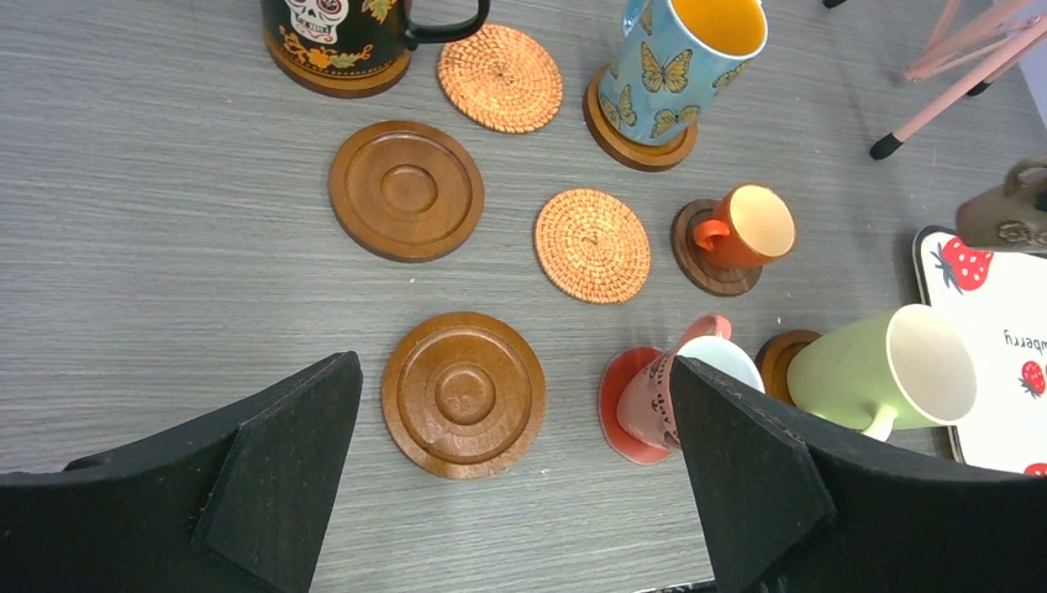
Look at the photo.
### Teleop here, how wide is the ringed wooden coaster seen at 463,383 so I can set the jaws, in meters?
0.109 m.

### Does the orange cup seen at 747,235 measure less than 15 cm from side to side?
Yes.

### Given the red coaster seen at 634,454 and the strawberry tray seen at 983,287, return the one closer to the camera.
The red coaster.

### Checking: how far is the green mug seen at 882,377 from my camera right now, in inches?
13.5 in.

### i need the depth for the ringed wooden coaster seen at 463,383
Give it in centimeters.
35.3 cm.

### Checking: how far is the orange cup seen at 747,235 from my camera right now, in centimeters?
39.8 cm.

